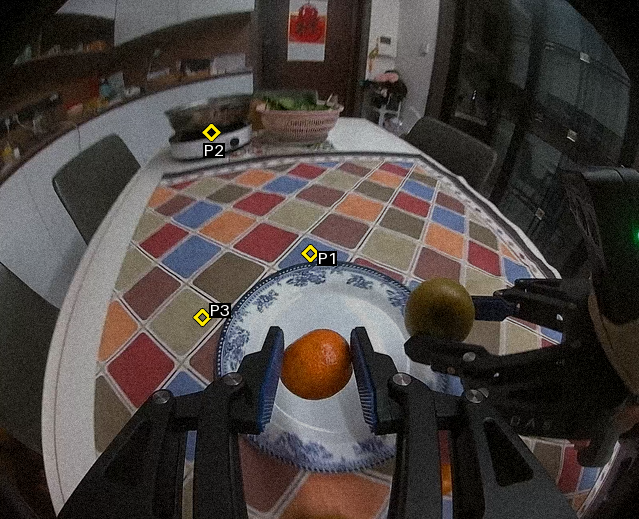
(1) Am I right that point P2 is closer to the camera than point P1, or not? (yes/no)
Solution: No
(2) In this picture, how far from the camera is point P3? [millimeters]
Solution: 240
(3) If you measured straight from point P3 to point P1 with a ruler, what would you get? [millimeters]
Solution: 154
